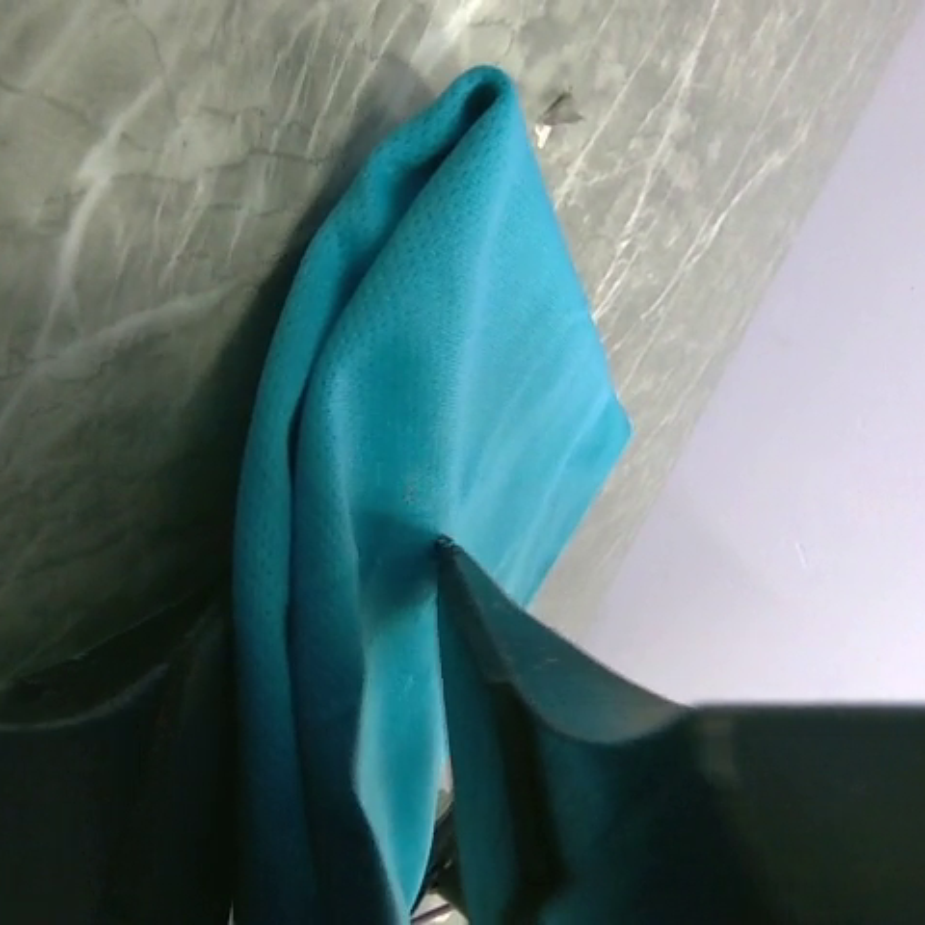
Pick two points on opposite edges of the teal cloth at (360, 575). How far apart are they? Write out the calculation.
Actual size ≈ 12.4 cm
Opposite edges: (241, 837), (542, 180)
Size in pixels = √((542 - 241)² + (837 - 180)²) = 723 px
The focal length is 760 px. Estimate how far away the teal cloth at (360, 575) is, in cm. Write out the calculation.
Depth = focal length · actual size / size in pixels = 760 · 12.4 / 723 = 13.0 cm
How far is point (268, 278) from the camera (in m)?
0.112
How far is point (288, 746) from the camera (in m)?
0.113
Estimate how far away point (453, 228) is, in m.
0.118
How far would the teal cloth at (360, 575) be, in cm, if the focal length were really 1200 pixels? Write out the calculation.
Depth = focal length · actual size / size in pixels = 1200 · 12.4 / 723 = 20.6 cm
